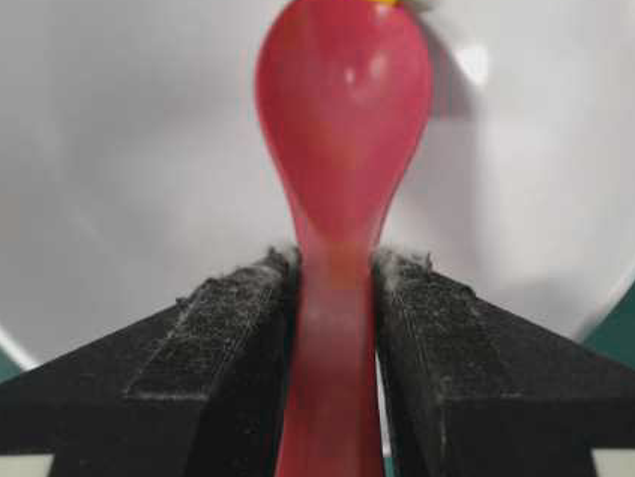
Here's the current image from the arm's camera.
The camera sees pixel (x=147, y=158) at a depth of 23.3 centimetres.
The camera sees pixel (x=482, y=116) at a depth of 22.2 centimetres.
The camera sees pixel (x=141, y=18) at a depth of 23.2 centimetres.
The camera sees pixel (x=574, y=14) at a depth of 20.0 centimetres.
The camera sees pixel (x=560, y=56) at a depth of 20.5 centimetres.
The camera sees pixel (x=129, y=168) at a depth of 23.0 centimetres.
